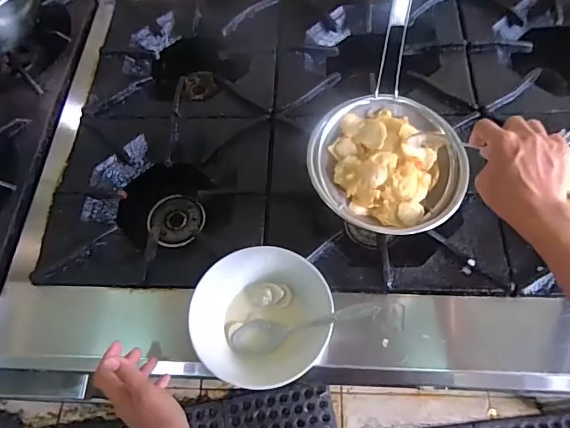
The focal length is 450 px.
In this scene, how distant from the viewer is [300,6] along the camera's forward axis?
31.84 inches

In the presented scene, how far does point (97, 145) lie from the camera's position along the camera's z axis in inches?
27.19

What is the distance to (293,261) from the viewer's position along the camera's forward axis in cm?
54.2

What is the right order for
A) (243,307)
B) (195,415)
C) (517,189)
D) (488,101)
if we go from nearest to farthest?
(517,189) → (243,307) → (488,101) → (195,415)

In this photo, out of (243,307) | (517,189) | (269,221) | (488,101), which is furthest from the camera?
(488,101)

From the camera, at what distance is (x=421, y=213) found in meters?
0.539

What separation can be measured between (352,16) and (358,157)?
1.183ft

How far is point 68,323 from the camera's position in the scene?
1.311 m

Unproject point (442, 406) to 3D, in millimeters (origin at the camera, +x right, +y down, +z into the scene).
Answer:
(428, 524, 1226)

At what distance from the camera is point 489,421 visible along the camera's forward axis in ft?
3.940

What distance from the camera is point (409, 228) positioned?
0.540 metres

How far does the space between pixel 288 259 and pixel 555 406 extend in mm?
1042

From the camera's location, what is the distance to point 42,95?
0.725 metres

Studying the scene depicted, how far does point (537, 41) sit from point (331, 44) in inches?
13.52

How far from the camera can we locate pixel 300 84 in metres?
0.718

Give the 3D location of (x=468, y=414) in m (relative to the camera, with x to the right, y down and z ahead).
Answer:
(0.495, 0.541, 1.215)

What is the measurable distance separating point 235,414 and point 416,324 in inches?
26.78

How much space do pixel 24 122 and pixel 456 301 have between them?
2.454 feet

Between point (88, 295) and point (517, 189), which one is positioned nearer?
point (517, 189)

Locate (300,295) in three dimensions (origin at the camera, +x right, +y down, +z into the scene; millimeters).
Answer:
(18, 97, 531)

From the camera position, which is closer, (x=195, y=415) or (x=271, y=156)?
(x=271, y=156)

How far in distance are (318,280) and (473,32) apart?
524 millimetres

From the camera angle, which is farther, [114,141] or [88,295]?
[88,295]
